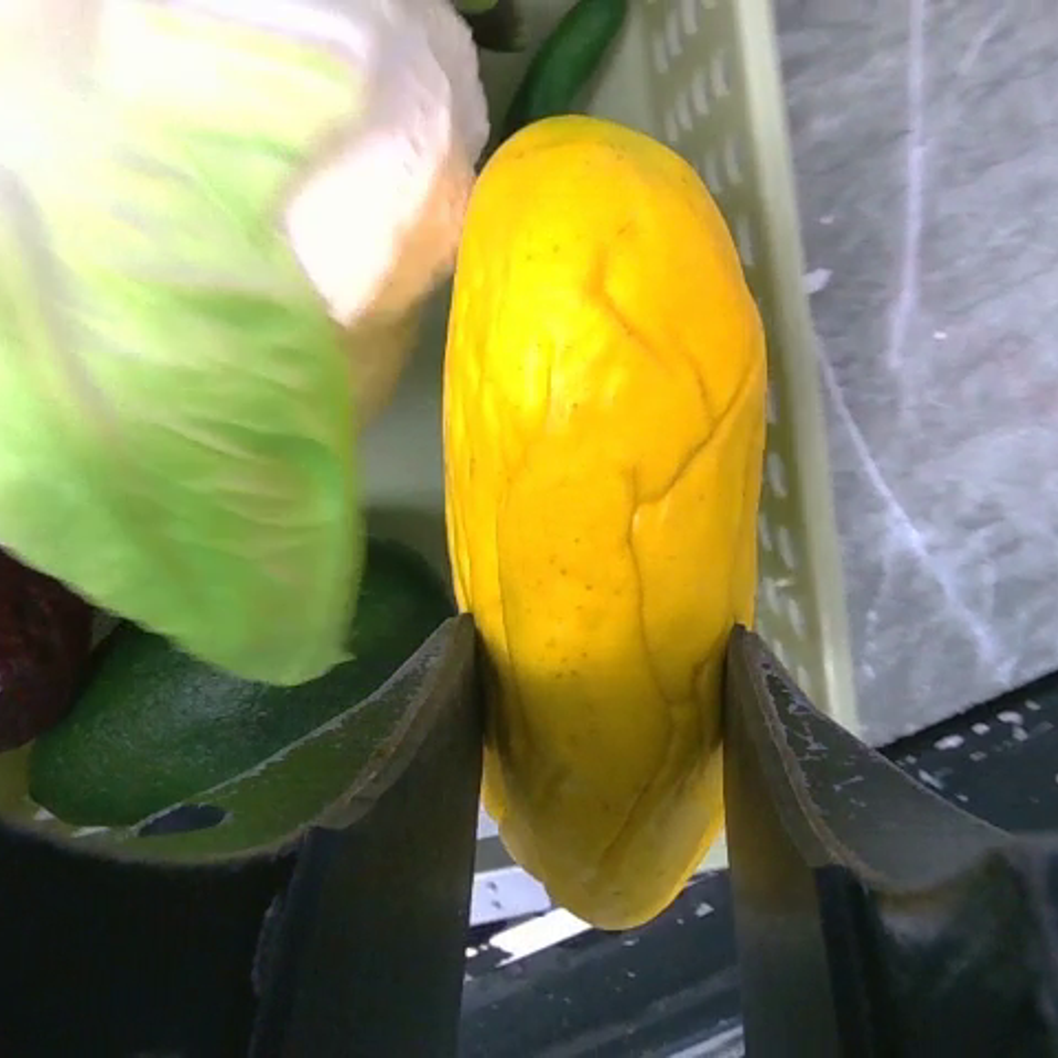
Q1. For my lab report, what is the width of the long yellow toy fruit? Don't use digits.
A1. four centimetres

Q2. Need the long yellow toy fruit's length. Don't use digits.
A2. twelve centimetres

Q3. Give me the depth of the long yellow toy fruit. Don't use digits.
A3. twelve centimetres

